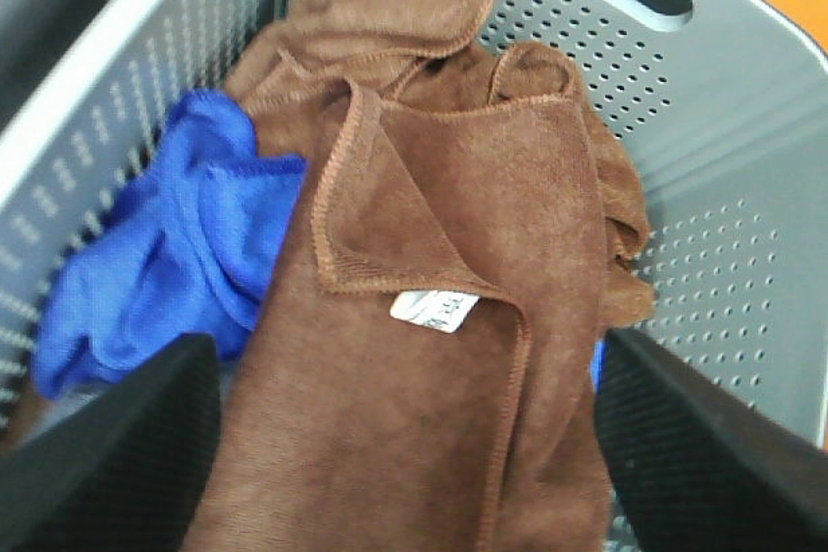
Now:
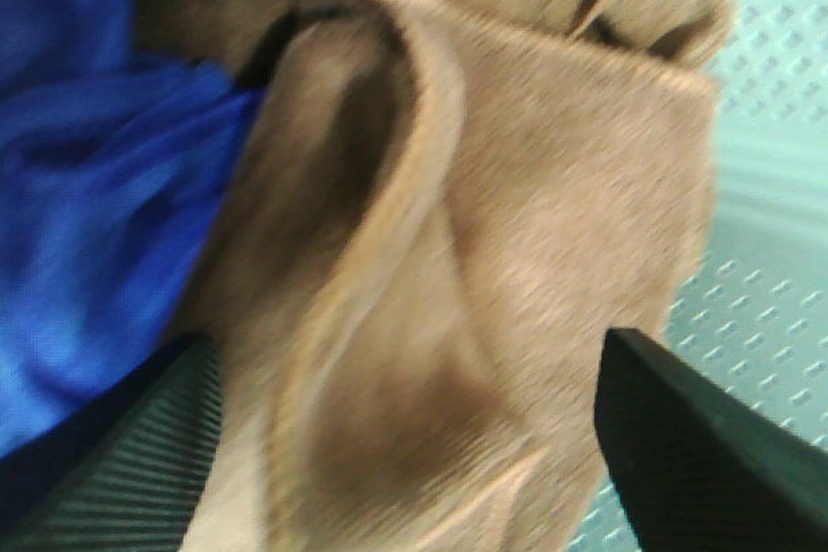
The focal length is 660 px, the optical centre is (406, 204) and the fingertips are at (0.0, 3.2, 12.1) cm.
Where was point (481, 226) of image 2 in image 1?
[468, 216]
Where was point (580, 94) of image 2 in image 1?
[498, 130]
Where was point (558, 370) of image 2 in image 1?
[543, 289]
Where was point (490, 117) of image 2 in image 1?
[453, 159]
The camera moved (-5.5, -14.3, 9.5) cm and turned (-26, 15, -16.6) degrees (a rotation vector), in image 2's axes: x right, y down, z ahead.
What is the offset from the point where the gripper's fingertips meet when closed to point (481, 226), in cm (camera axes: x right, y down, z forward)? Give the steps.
Match in image 1: (468, 216)
Lens distortion: small
Corrected for the turn = (468, 216) rotated by (26, -15, 16.6) degrees = (332, -109)
Shift in y = -109 - 226 = -335 px
Pixels from centre = -109 - 204 = -313 px
Depth = (focal length · move down - pixels from centre · move ahead) / shift = (660 · (-14.3) - (-313) · 9.5) / (-335) = (-9438 - (-2973.5)) / (-335) = -6464.5 / (-335) = 19.3 cm
Right of the camera = (x - centre x) · depth / focal length = (481 - 406) · 19.3 / 660 = 2.2 cm
Down from the camera = (y - centre y) · depth / focal length = (226 - 204) · 19.3 / 660 = 0.6 cm
Offset = (right, down, depth) - fingertips = (2.2, 0.6, 19.3) - (0.0, 3.2, 12.1) = (2.2, -2.6, 7.2) cm
Between the fingers? no
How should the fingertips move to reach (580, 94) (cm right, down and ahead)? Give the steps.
Match in image 1: (498, 130)
Lens distortion: small
Corrected for the turn = (498, 130) rotated by (26, -15, 16.6) degrees = (393, -200)
Shift in y = -200 - 94 = -294 px
Pixels from centre = -200 - 204 = -404 px
Depth = (focal length · move down - pixels from centre · move ahead) / shift = (660 · (-14.3) - (-404) · 9.5) / (-294) = (-9438 - (-3838)) / (-294) = -5600 / (-294) = 19.0 cm
Right of the camera = (x - centre x) · depth / focal length = (580 - 406) · 19.0 / 660 = 5.0 cm
Down from the camera = (y - centre y) · depth / focal length = (94 - 204) · 19.0 / 660 = -3.2 cm
Offset = (right, down, depth) - fingertips = (5.0, -3.2, 19.0) - (0.0, 3.2, 12.1) = (5.0, -6.4, 6.9) cm
Between the fingers? no
